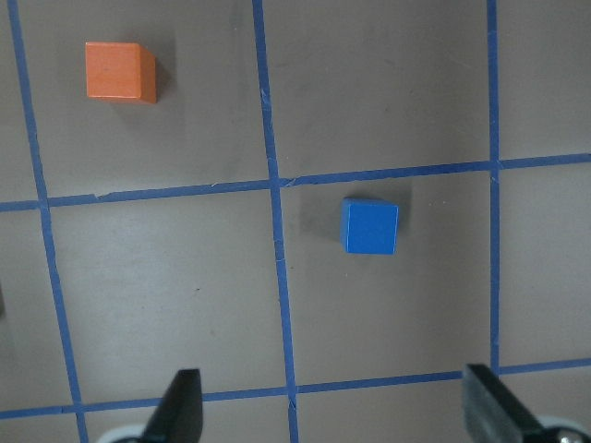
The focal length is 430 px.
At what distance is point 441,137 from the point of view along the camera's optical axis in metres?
0.46

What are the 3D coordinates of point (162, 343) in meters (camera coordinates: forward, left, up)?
(0.484, 0.151, -0.138)

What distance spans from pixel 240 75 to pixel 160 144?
11.0cm

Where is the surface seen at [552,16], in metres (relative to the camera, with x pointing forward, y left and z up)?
(0.438, -0.262, 0.211)

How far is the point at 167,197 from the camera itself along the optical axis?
45.7 cm

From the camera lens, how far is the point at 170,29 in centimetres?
43.1

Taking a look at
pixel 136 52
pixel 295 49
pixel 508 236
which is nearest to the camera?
pixel 136 52

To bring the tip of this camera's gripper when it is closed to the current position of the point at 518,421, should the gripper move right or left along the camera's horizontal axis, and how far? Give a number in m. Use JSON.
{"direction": "right", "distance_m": 0.045}

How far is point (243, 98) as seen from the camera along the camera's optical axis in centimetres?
44.3

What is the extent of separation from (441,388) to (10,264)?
50.4 centimetres

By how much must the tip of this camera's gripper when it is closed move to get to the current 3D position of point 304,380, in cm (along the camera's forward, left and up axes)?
(33.6, 0.4, -12.6)

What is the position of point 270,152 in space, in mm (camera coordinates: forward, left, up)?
(453, 29, 73)

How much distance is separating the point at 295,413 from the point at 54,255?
32.4 centimetres

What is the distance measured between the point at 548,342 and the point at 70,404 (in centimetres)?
55.8

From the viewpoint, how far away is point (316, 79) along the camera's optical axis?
17.41 inches

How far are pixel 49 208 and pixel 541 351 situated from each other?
1.882 ft

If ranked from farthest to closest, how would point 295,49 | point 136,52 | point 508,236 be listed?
point 508,236
point 295,49
point 136,52

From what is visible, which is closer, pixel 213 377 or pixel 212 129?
pixel 212 129

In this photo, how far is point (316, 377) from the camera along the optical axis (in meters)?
0.49

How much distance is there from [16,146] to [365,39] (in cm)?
37.7

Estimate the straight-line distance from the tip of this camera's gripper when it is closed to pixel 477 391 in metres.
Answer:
0.05

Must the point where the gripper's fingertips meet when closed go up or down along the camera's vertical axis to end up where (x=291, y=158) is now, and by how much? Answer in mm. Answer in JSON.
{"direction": "up", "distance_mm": 125}

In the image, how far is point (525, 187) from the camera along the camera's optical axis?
466 mm

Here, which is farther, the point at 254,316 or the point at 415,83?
the point at 254,316

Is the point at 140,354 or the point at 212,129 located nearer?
the point at 212,129

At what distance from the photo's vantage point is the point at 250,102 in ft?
1.46

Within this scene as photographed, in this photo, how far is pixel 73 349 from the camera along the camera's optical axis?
482mm
